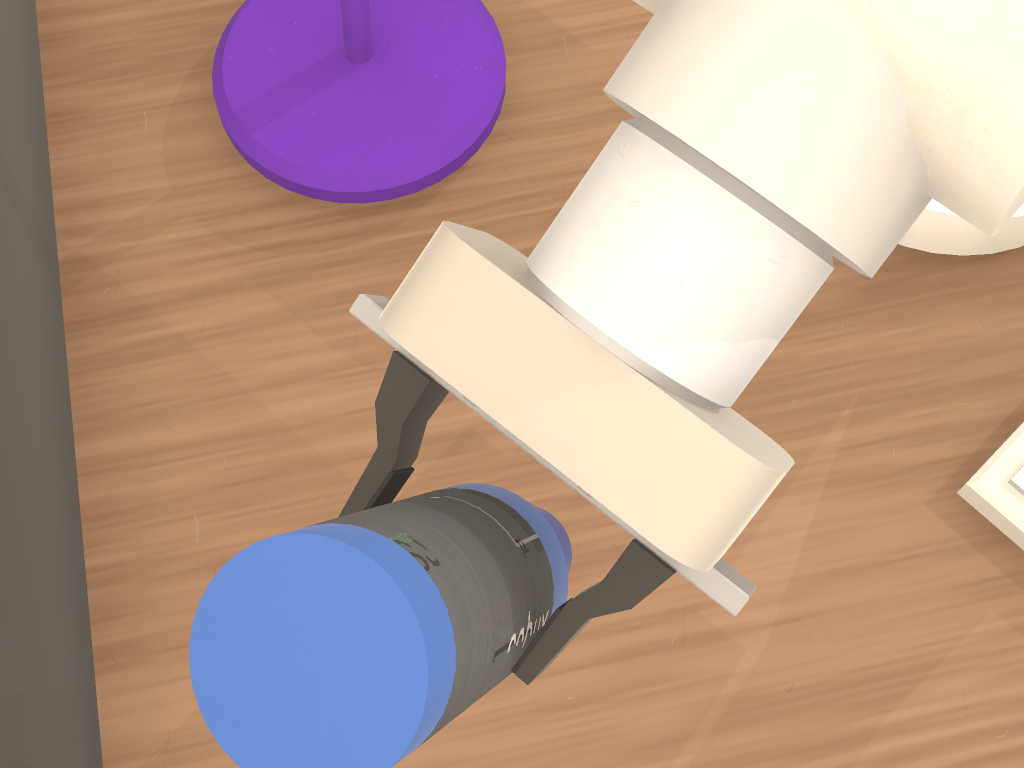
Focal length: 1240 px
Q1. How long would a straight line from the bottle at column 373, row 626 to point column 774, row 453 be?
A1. 10.6 cm

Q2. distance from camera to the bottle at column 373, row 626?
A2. 23.8 cm

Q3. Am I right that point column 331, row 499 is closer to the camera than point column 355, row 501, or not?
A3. no

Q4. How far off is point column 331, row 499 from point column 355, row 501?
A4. 12.9 cm

